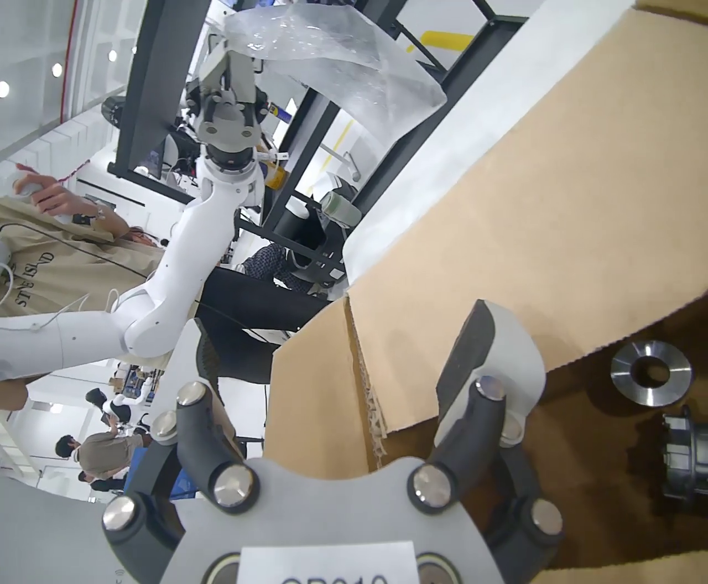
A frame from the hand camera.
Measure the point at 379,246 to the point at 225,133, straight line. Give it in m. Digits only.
0.299
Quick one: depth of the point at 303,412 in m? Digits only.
0.221
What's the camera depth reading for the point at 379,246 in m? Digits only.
0.499
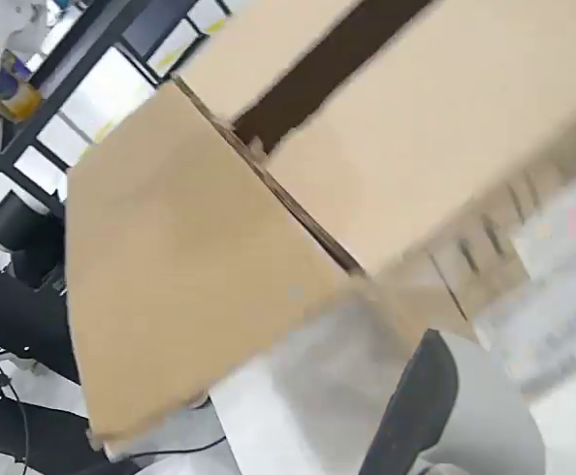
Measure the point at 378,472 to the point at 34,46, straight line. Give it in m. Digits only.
0.650
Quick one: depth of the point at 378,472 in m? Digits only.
0.090
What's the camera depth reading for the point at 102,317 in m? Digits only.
0.237
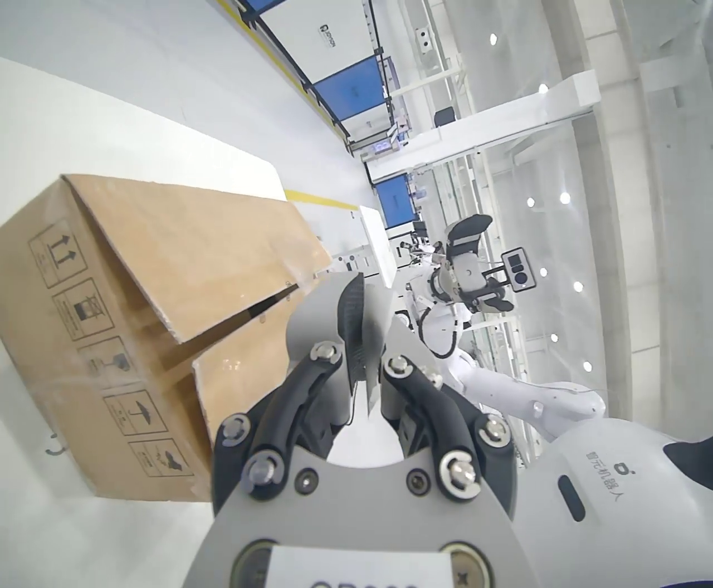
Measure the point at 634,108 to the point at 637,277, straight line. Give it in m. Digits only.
2.199
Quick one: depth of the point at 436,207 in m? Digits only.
5.915
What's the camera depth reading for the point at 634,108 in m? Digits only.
2.910
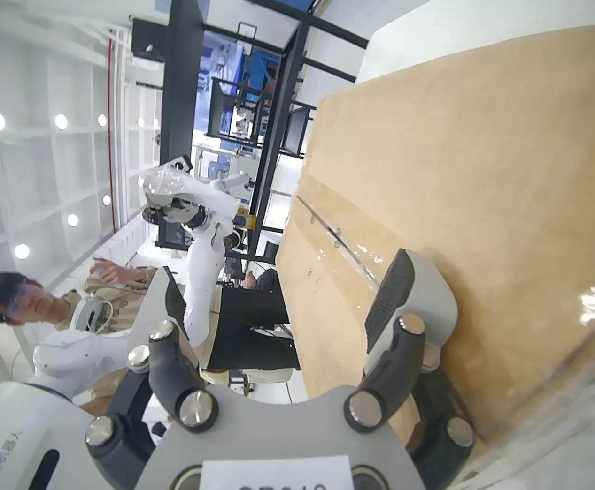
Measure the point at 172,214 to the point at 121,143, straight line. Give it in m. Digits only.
5.584
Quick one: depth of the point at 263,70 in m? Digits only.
2.887
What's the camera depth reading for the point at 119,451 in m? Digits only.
0.057
